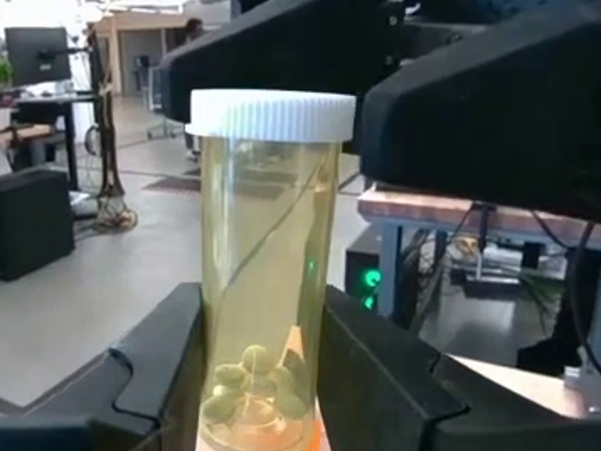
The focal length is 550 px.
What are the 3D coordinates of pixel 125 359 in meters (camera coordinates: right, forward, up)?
(-0.023, 0.070, -0.018)

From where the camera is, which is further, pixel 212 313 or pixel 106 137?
pixel 106 137

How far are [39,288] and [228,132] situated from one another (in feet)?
11.077

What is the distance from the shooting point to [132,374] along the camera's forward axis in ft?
0.217

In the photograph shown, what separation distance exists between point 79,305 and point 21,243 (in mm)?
679

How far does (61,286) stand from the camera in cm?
309.9

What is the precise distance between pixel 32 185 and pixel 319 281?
353.3 centimetres

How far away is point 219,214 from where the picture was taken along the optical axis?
0.087 metres

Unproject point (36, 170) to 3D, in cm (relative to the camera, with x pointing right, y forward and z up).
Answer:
(-177.9, 344.5, 36.9)

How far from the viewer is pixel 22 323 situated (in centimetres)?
263.6

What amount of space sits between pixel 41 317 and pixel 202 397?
2993 mm

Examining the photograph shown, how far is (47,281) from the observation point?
314.1 cm

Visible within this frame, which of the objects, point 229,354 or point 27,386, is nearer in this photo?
point 229,354

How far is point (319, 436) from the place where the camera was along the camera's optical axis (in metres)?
0.378

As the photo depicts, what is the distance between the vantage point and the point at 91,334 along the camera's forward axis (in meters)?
2.583

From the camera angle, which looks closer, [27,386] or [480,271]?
[27,386]

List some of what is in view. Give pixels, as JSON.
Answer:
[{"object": "clear yellowish medicine bottle", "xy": [261, 229]}]

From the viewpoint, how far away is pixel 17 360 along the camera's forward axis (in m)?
2.316
